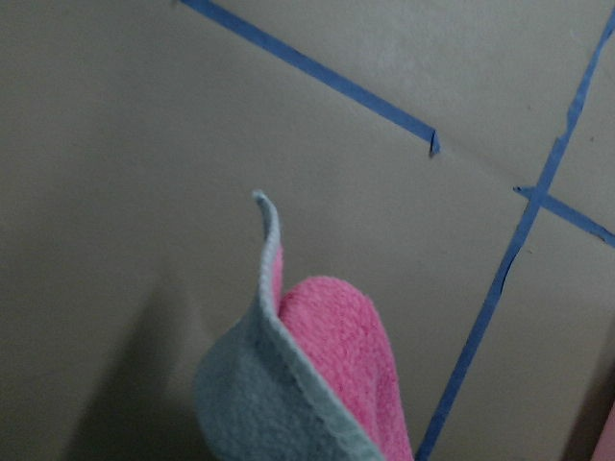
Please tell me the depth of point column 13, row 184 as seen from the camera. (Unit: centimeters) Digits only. 24.5
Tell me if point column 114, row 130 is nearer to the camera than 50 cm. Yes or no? Yes.
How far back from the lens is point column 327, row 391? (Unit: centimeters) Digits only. 11.5
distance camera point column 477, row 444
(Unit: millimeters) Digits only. 302
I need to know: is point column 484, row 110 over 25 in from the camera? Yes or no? No.
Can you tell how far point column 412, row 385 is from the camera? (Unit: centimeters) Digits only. 29.2
